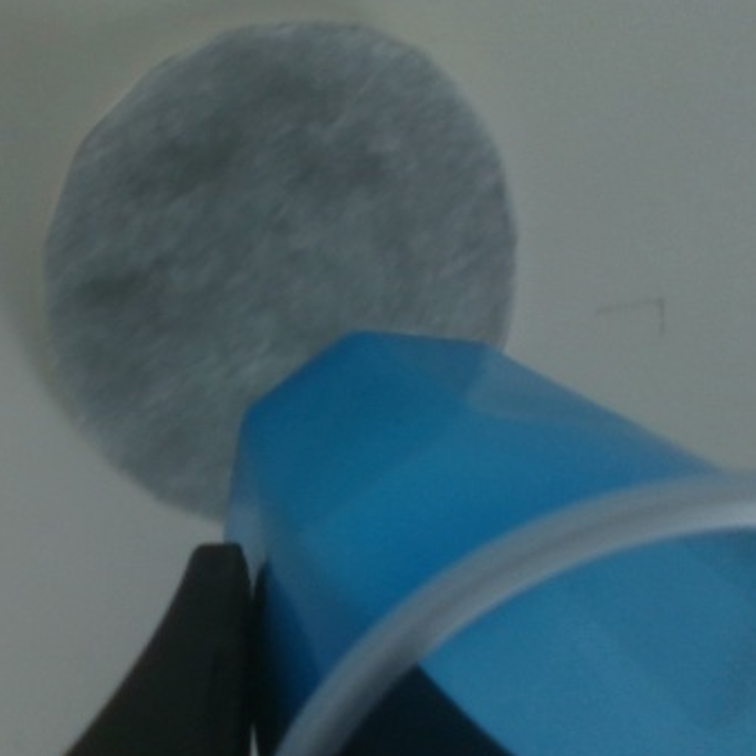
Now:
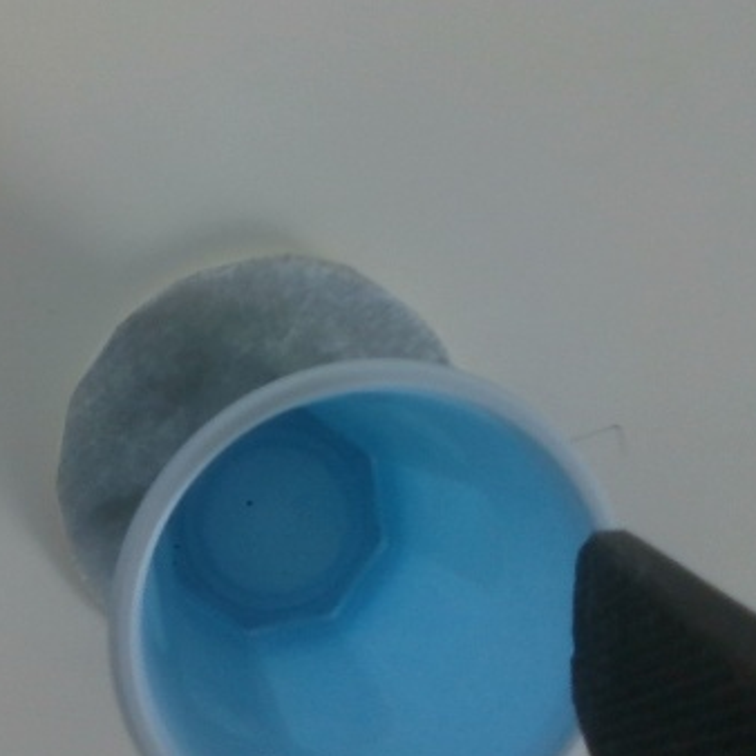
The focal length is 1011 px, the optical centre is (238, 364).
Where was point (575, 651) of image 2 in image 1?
on the gripper
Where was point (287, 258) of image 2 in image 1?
[354, 30]
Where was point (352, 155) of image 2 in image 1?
out of view
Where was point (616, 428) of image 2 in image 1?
[659, 303]
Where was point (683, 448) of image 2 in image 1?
[722, 339]
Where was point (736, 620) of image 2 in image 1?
on the gripper
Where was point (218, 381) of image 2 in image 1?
[249, 159]
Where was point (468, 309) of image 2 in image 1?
[536, 138]
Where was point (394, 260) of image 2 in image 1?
[468, 64]
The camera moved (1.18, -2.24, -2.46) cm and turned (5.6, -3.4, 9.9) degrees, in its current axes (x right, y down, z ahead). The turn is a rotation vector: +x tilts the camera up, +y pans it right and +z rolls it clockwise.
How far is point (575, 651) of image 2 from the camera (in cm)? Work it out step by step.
Match in image 1: it moves with the camera, so can't triangulate
Depth by eye: about 12.0 cm
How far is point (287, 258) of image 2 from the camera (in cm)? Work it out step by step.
Match in image 1: (354, 30)
Lens distortion: small
Without the rotation = (354, 30) rotated by (-5.6, 3.4, -9.9) degrees = (361, 115)
Shift in y = 115 - 258 = -143 px
Pixels from centre = 115 - 364 = -249 px
Depth = (focal length * move down - pixels from centre * move ahead) / shift = (1011 * (-2.24) - (-249) * (-2.46)) / (-143) = (-2264.64 - 612.54) / (-143) = -2877.18 / (-143) = 20.1 cm
